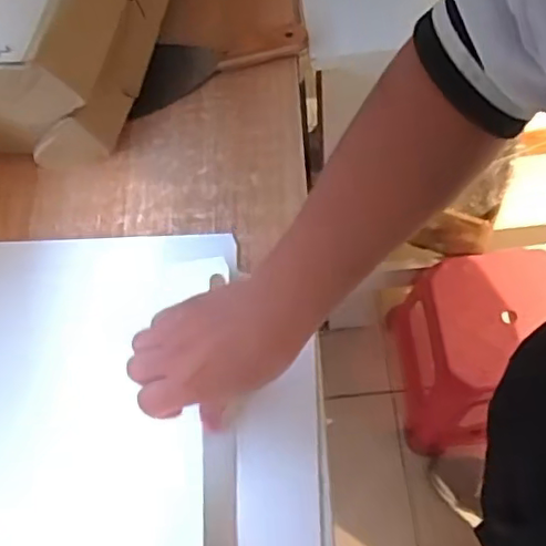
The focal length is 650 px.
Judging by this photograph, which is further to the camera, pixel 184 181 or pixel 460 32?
pixel 184 181

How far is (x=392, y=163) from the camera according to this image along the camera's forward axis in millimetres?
359

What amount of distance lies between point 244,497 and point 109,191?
0.29 meters

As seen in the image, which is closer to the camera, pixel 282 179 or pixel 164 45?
pixel 282 179

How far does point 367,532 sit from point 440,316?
1.495 ft

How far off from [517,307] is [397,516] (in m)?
0.47

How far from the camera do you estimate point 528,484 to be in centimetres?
42.6

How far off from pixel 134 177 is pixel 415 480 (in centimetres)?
92.9

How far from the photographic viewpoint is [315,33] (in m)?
0.65

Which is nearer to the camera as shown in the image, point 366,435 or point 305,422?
point 305,422

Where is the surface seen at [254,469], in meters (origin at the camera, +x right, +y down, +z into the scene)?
(-0.014, 0.140, 0.468)

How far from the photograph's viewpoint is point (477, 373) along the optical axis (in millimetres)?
1016

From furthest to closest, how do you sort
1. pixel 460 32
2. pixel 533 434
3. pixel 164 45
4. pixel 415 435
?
pixel 415 435, pixel 164 45, pixel 533 434, pixel 460 32

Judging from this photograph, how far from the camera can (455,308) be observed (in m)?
1.07

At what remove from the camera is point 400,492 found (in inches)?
49.72

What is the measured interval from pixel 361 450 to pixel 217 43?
2.961 ft

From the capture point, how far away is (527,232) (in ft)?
4.84

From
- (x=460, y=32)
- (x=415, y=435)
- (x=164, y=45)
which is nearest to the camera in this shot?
(x=460, y=32)

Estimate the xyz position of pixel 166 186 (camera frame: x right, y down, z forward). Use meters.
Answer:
(-0.096, -0.078, 0.589)

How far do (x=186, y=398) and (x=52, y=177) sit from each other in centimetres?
27.6

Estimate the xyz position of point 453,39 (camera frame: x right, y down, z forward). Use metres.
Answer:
(0.090, -0.116, 0.324)

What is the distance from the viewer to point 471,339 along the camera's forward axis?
1.04 m

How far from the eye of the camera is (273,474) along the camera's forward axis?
46.6 centimetres
